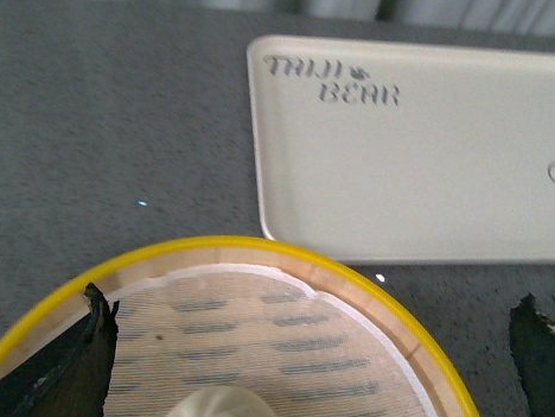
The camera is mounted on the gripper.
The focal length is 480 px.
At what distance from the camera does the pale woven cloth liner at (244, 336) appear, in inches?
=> 9.9 inches.
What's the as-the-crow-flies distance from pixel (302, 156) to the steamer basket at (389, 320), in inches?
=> 7.4 inches.
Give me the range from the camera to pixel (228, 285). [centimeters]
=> 26.0 centimeters.
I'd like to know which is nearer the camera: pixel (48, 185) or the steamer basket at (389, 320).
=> The steamer basket at (389, 320).
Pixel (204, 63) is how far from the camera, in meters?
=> 0.467 meters.
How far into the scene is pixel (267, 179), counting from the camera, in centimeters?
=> 36.5 centimeters.
